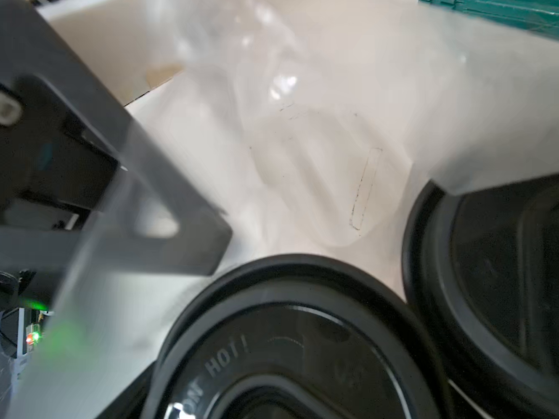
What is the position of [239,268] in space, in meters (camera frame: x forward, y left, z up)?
(0.081, 0.011, -0.016)

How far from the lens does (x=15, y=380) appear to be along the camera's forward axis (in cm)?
29.5

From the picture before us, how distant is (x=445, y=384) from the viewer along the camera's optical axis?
0.073 m

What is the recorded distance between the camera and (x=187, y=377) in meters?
0.071

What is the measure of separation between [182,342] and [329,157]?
0.263m

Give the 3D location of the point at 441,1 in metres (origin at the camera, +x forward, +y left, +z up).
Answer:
(0.327, -0.188, 0.224)

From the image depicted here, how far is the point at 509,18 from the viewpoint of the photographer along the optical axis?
0.976 ft

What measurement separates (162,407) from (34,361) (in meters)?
0.331

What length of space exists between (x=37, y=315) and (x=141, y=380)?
1.062ft

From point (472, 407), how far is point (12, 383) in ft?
1.358

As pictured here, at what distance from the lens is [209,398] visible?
0.225 feet

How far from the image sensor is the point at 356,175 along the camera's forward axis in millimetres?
293

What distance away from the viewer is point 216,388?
69 millimetres

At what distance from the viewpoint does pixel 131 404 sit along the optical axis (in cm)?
8.3

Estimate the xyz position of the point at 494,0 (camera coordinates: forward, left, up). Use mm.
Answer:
(297, -227, 206)

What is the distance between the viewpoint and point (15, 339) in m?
0.312
